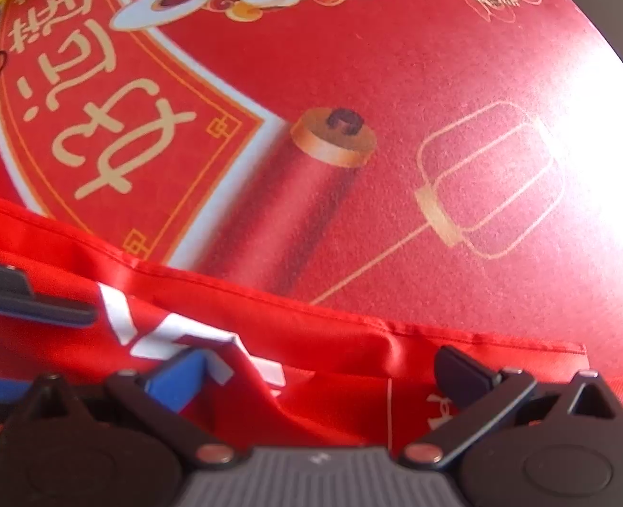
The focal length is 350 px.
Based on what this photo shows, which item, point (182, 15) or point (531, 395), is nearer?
point (531, 395)

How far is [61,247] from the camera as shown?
125 mm

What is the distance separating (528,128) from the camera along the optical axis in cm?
22.1

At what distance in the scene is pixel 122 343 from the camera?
0.115 metres

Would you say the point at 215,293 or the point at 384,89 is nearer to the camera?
the point at 215,293

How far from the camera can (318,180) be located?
0.185 meters

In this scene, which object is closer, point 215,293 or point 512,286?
point 215,293

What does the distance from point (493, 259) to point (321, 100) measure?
0.454 ft

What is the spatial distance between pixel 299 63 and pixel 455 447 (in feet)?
0.707

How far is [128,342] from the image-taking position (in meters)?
0.115

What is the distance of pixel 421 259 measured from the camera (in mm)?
184

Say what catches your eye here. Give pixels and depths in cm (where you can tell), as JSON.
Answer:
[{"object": "red printed tablecloth", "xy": [411, 83], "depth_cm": 21.0}, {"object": "red shopping bag", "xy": [340, 337]}]

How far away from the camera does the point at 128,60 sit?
0.185 m

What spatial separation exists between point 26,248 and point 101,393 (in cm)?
9.2

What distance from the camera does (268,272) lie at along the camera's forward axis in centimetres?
17.1

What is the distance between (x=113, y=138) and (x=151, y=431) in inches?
6.73

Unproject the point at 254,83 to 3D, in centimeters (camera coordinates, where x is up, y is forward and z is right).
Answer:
(10.1, 19.3, -3.4)

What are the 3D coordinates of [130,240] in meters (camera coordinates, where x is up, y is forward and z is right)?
(0.007, 0.163, -0.092)
